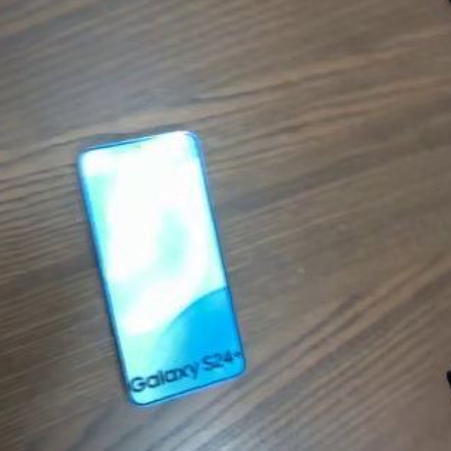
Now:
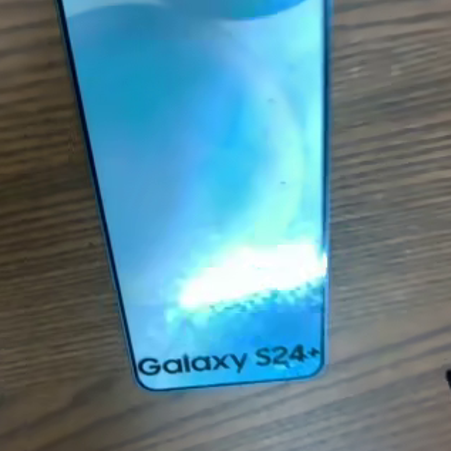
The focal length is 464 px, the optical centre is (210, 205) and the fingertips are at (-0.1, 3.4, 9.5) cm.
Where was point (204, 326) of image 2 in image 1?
[167, 346]
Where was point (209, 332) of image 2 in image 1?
[171, 350]
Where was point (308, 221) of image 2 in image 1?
[214, 268]
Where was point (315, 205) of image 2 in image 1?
[216, 259]
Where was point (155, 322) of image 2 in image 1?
[138, 348]
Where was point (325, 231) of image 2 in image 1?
[223, 272]
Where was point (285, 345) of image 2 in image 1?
[219, 351]
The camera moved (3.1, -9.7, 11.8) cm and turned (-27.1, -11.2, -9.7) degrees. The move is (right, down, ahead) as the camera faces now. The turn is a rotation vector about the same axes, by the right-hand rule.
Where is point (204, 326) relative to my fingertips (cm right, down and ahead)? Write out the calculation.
In image 1: (167, 346)
Lens distortion: small
With the camera's turn undone = (167, 346) rotated by (27.1, 11.2, 9.7) degrees = (255, 121)
Disparity in y = 121 − 326 = -205 px
Pixels from centre = 121 − 205 = -84 px
Depth = (focal length × move down − pixels from centre × move ahead) ÷ disparity = (464 × (-9.7) − (-84) × 11.8) ÷ (-205) = (-4500.8 − (-991.2)) ÷ (-205) = -3509.6 ÷ (-205) = 17.1 cm
Right of the camera = (x − centre x) × depth ÷ focal length = (204 − 210) × 17.1 ÷ 464 = -0.2 cm
Down from the camera = (y − centre y) × depth ÷ focal length = (326 − 205) × 17.1 ÷ 464 = 4.5 cm
From the fingertips = (right, down, depth) − fingertips = (-0.2, 4.5, 17.1) − (-0.1, 3.4, 9.5) = (-0.1, 1.1, 7.6) cm
Between the fingers? no
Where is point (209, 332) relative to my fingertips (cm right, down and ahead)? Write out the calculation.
In image 1: (171, 350)
Lens distortion: small
With the camera's turn undone = (171, 350) rotated by (27.1, 11.2, 9.7) degrees = (258, 125)
Disparity in y = 125 − 332 = -207 px
Pixels from centre = 125 − 205 = -80 px
Depth = (focal length × move down − pixels from centre × move ahead) ÷ disparity = (464 × (-9.7) − (-80) × 11.8) ÷ (-207) = (-4500.8 − (-944)) ÷ (-207) = -3556.8 ÷ (-207) = 17.2 cm
Right of the camera = (x − centre x) × depth ÷ focal length = (209 − 210) × 17.2 ÷ 464 = 0.0 cm
Down from the camera = (y − centre y) × depth ÷ focal length = (332 − 205) × 17.2 ÷ 464 = 4.7 cm
From the fingertips = (right, down, depth) − fingertips = (0.0, 4.7, 17.2) − (-0.1, 3.4, 9.5) = (0.1, 1.3, 7.7) cm
Between the fingers? no
